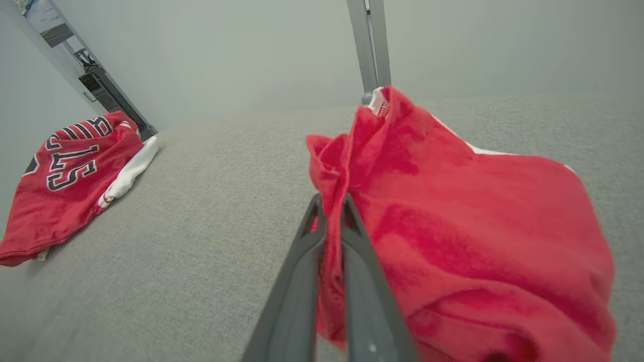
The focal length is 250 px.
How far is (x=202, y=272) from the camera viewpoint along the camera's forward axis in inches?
8.45

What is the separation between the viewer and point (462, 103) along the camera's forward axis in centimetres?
30.4

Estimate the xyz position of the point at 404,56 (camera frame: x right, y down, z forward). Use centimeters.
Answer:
(19.7, -29.0, 57.9)

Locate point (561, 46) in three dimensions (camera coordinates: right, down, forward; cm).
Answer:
(47.4, -26.2, 46.2)

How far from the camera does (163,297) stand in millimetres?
209

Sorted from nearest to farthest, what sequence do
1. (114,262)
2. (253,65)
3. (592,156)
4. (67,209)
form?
(592,156) < (114,262) < (67,209) < (253,65)

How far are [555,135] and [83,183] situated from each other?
57.1 centimetres

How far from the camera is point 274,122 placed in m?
0.399

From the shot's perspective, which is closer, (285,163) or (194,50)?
(285,163)

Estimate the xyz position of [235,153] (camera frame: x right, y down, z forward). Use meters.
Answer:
(-0.120, -0.037, 0.350)

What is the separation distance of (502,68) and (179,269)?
685 millimetres

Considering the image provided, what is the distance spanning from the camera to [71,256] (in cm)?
29.7

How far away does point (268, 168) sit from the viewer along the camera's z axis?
0.296 metres

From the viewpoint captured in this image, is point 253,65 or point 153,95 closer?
point 253,65

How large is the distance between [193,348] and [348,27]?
0.642 m

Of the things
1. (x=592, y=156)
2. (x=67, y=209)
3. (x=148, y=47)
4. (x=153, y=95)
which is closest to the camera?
(x=592, y=156)

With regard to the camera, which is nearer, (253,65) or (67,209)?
(67,209)

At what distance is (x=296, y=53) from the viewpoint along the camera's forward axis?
2.163 feet

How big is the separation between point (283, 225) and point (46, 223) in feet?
1.154

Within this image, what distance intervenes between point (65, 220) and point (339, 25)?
2.067ft

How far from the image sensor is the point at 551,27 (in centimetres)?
44.8

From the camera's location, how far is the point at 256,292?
0.186 meters

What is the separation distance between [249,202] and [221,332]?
12.1cm
